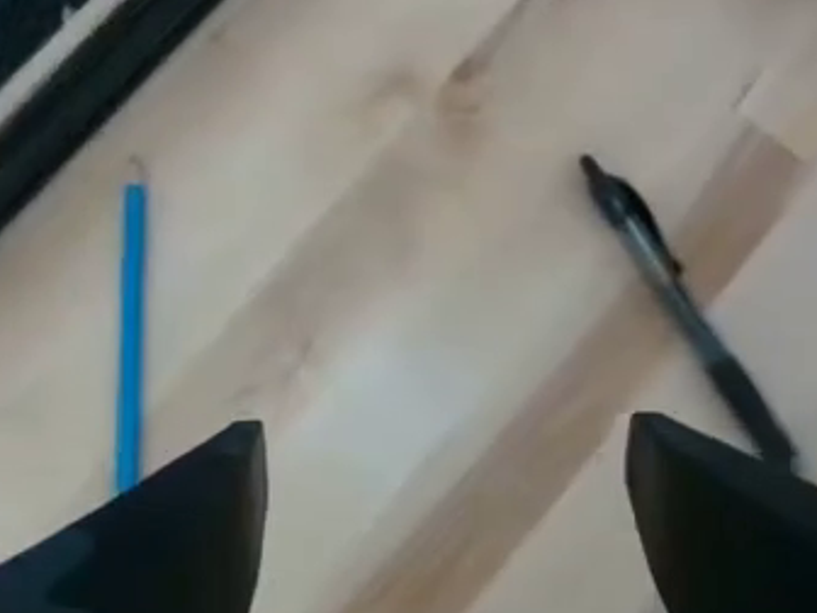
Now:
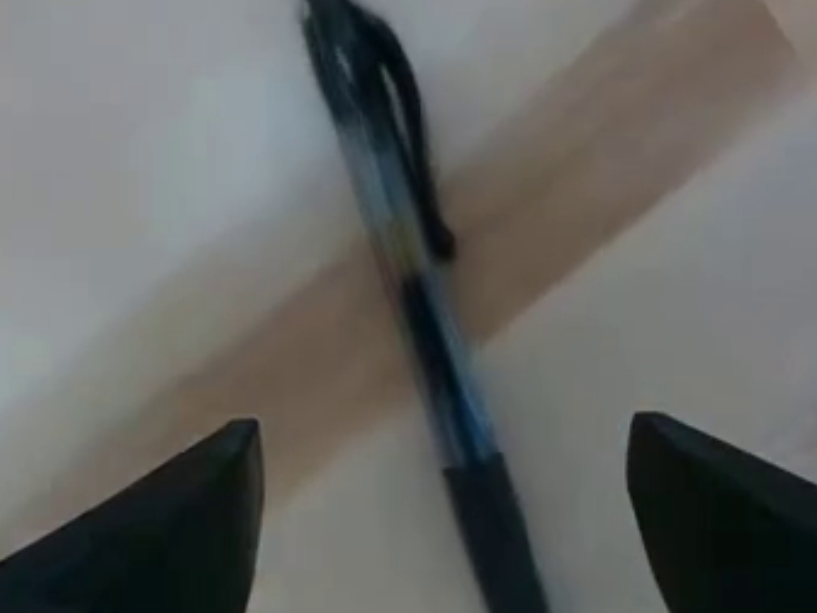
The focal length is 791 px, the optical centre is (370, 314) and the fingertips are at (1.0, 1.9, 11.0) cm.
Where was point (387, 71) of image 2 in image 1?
[632, 202]
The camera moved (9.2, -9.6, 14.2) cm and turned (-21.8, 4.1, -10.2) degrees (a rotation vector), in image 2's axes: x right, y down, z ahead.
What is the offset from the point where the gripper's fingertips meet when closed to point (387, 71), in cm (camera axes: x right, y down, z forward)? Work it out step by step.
Match in image 1: (632, 202)
Lens distortion: small
Without the rotation = (632, 202) rotated by (21.8, -4.1, 10.2) degrees = (645, -79)
Shift in x = 645 - 387 = 258 px
Pixels from centre = 645 - 370 = 275 px
Depth = (focal length * move right - pixels from centre * move ahead) / shift = (791 * 9.2 - 275 * 14.2) / 258 = (7277.2 - 3905) / 258 = 3372.2 / 258 = 13.1 cm
Right of the camera = (x - centre x) * depth / focal length = (387 - 370) * 13.1 / 791 = 0.3 cm
Down from the camera = (y - centre y) * depth / focal length = (71 - 314) * 13.1 / 791 = -4.0 cm
Offset = (right, down, depth) - fingertips = (0.3, -4.0, 13.1) - (1.0, 1.9, 11.0) = (-0.7, -5.9, 2.1) cm
Between the fingers? no
